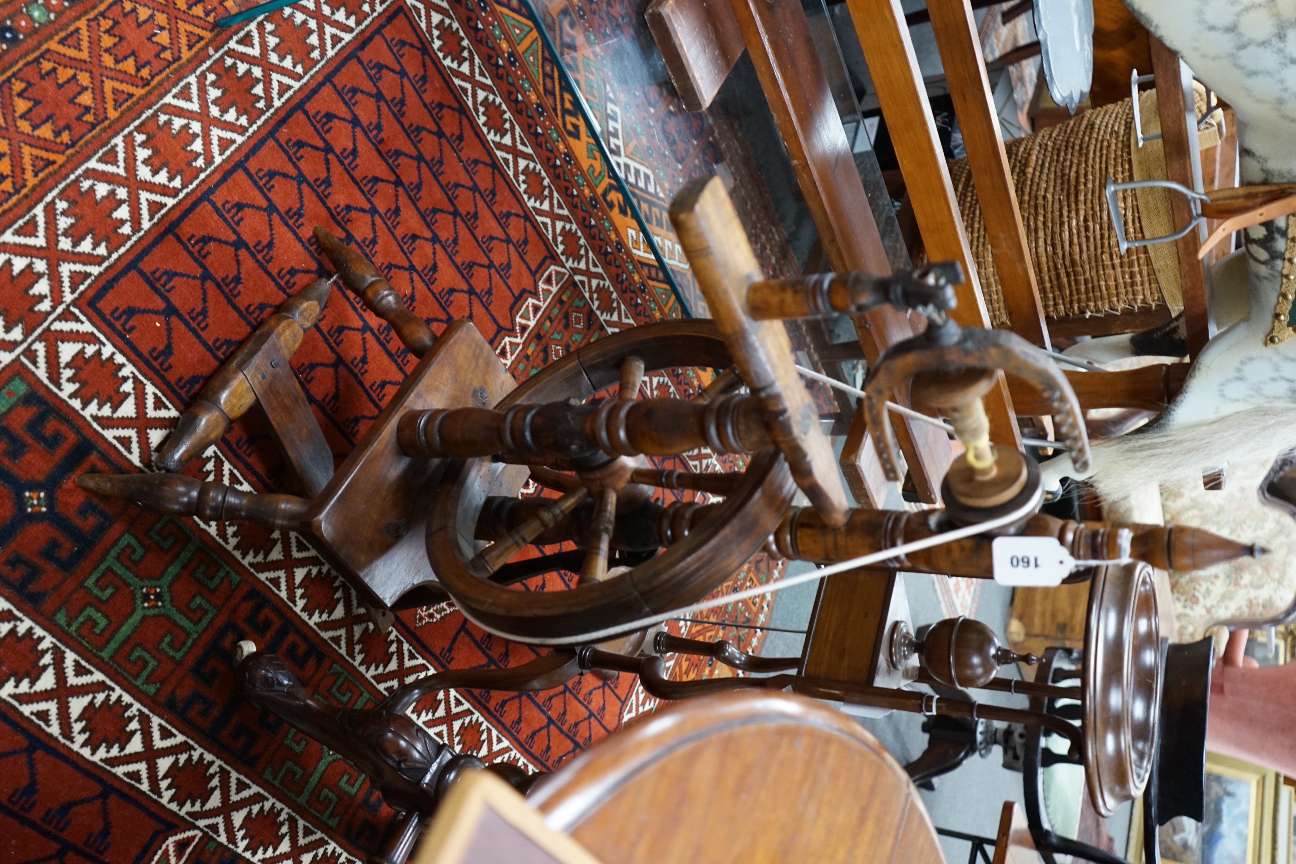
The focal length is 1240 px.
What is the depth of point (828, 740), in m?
0.894
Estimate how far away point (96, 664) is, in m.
1.381
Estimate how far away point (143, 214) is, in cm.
146.6
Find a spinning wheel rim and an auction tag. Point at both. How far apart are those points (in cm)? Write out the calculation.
Spinning wheel rim: pixel (644, 579), depth ≈ 105.3 cm
Auction tag: pixel (1031, 561), depth ≈ 100.8 cm
Offset in the image plane ≈ 31.5 cm
Depth offset = 105.3 − 100.8 = 4.5 cm
Total distance = √(offset in the image plane² + depth offset²) = √(31.5² + 4.5²) = 31.8 cm
